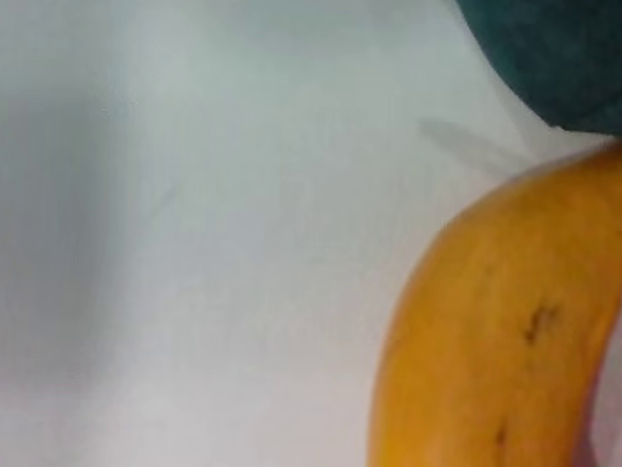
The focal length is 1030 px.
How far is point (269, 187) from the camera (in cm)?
22.4
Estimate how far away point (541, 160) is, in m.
0.215
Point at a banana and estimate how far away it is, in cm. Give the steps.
Position in the image: (505, 316)
Endpoints: (423, 256), (603, 352)
Size in pixels = √((603 − 423)² + (352 − 256)²) = 204 px
Real size ≈ 3.8 cm
Depth = focal length × real size / size in pixels = 1030 × 3.8 / 204 = 19.2 cm
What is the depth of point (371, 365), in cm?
21.9
